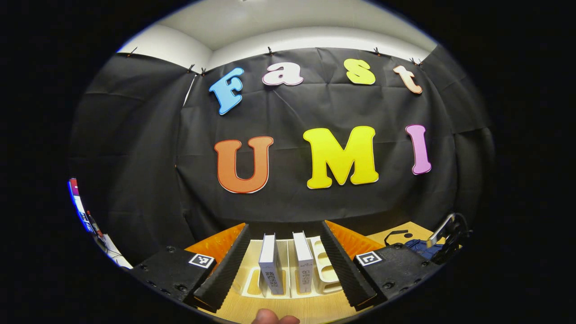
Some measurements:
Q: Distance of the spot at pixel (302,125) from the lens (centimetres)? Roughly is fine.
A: 28 cm.
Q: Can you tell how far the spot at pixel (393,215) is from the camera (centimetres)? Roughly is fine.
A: 26 cm.
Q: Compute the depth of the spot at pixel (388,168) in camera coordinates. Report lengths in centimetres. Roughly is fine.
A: 26 cm.
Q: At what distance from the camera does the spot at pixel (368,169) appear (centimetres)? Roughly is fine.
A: 27 cm.
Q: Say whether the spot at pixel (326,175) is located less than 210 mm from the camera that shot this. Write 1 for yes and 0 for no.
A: 0
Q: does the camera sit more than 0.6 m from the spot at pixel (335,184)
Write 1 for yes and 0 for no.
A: 0
